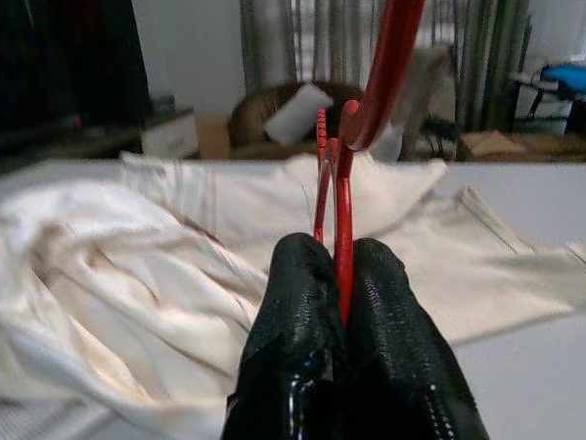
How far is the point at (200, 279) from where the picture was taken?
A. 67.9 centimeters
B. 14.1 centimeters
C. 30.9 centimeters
C
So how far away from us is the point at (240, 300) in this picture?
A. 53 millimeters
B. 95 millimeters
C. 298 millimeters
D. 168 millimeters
C
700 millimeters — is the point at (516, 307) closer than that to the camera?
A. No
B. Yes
B
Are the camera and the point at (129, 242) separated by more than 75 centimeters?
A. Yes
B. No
B
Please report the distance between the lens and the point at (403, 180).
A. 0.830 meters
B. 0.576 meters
B
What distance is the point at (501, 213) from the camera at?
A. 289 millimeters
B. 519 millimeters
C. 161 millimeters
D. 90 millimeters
B
